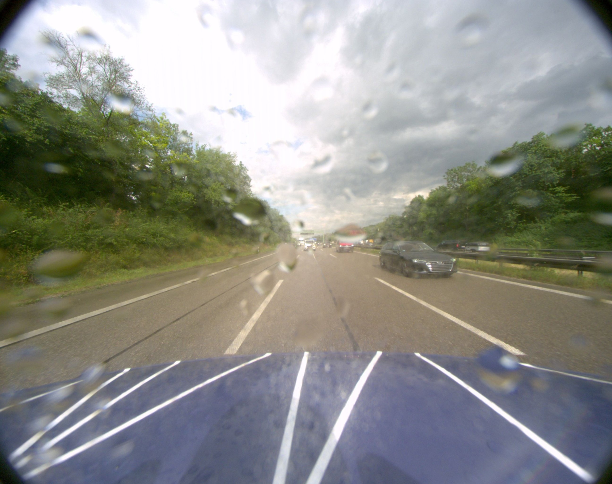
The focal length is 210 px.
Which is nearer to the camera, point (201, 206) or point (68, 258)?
point (68, 258)

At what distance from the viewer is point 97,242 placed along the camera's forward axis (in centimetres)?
1220

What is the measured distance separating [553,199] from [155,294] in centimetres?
5256

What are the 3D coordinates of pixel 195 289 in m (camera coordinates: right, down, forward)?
(-4.23, 1.71, 8.13)

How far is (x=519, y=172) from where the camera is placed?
32.9m

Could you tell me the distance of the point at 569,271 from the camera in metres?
6.24

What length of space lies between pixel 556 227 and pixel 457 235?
1941 cm

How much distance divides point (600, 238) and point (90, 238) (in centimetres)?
4774

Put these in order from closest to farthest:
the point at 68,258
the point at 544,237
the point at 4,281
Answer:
the point at 4,281 → the point at 68,258 → the point at 544,237

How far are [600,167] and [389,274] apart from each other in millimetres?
46302

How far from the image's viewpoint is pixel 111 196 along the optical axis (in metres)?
17.2

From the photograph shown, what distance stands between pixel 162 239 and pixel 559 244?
4501cm

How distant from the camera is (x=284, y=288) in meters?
7.82

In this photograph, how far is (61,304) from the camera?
21.6 ft

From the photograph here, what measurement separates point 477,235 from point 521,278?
1808 inches

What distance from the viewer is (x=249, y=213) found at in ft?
142

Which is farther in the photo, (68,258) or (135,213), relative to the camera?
(135,213)

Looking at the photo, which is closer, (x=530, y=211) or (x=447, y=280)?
(x=447, y=280)

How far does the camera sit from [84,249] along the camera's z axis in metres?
11.7

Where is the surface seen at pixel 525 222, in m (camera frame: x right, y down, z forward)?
(36.99, -3.61, 36.45)

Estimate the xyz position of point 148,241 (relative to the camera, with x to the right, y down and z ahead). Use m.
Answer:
(-11.62, -0.24, 15.70)

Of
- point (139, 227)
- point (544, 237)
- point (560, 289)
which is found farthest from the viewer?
point (544, 237)

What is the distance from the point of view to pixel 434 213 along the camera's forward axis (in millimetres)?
55446
